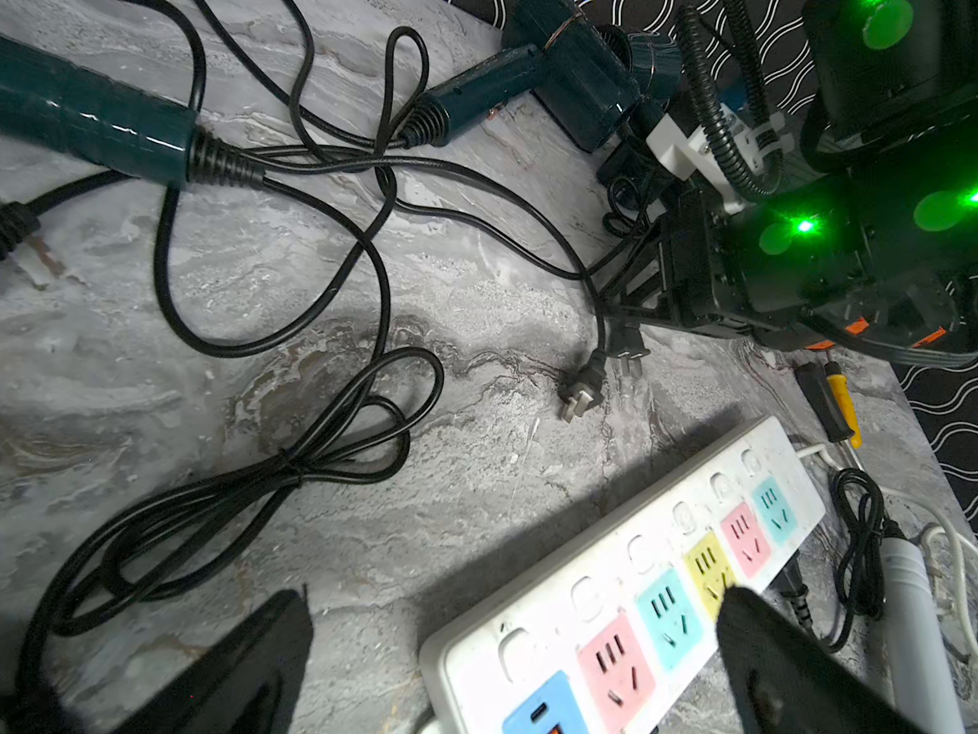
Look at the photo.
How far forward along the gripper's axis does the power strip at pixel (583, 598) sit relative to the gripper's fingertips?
Estimated 0.071 m.
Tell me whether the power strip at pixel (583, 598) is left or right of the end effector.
I'm going with right.
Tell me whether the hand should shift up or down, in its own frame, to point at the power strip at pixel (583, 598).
Move the gripper down.
